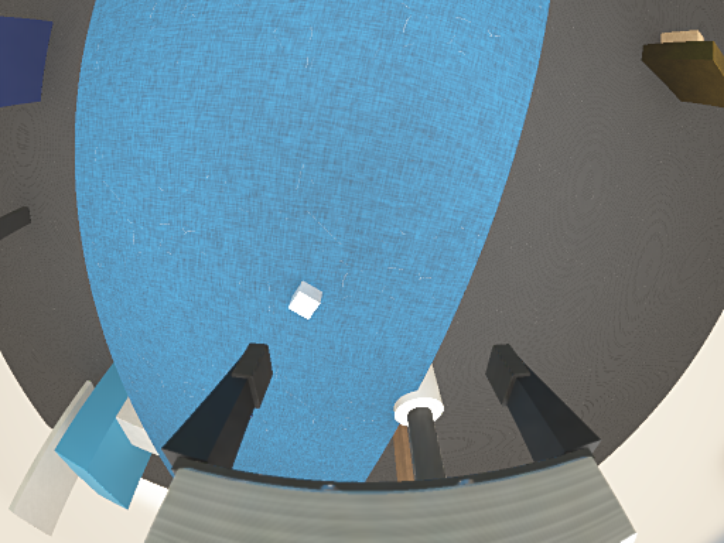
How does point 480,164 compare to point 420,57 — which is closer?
point 420,57

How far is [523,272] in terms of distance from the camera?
139.9 centimetres

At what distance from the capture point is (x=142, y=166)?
0.31 meters

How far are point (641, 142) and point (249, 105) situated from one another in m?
1.90

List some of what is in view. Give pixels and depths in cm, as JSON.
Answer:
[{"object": "block", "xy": [306, 300], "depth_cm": 37.1}]

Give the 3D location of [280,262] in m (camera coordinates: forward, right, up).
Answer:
(0.380, -0.105, 0.012)

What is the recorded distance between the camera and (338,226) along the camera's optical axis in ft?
1.18

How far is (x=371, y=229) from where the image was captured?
36.3 cm

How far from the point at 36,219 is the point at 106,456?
64.57 inches

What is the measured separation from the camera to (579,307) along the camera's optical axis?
1.52 m

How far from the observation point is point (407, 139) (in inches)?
12.34

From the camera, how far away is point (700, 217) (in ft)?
3.98

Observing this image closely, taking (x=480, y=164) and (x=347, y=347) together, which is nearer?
(x=480, y=164)

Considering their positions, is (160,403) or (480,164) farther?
(160,403)

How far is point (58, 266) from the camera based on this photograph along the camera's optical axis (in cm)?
133.7

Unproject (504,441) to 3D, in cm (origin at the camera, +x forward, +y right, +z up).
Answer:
(216.8, 124.9, -149.8)

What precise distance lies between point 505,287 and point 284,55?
4.814 ft

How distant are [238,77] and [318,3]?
0.12m
